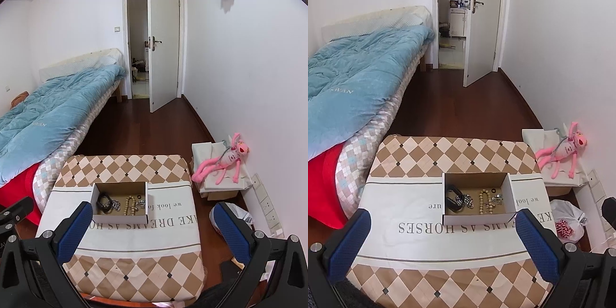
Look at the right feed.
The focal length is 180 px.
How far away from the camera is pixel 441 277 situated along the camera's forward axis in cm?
33.7

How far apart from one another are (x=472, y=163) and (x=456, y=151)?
74 millimetres

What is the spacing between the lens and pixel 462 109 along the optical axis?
1632 mm

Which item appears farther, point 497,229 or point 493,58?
point 493,58

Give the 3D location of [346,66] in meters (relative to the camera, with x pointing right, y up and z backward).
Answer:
(-0.821, 0.655, -0.967)

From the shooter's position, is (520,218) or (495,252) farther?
(495,252)

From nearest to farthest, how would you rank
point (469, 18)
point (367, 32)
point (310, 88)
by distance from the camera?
point (310, 88), point (469, 18), point (367, 32)

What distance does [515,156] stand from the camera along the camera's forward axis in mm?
627

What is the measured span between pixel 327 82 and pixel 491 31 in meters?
1.942

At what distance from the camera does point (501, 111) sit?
1.676 meters

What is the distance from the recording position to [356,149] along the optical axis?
1.773ft

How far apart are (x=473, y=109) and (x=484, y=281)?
1.494 m

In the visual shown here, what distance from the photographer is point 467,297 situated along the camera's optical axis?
308mm

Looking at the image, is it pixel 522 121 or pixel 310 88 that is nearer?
pixel 310 88

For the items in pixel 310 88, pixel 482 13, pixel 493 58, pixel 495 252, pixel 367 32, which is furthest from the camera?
pixel 493 58

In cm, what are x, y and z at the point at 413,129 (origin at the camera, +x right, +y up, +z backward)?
(-39.0, 19.5, -137.7)

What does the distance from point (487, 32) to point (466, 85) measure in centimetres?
76.1

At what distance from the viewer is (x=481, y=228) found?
1.431ft

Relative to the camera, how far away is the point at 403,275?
327 millimetres

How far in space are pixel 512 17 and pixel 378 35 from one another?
161.4 centimetres

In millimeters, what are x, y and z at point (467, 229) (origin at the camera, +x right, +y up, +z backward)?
(19, -196, -431)

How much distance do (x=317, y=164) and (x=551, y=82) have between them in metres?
1.536

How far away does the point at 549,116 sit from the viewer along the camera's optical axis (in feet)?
4.253
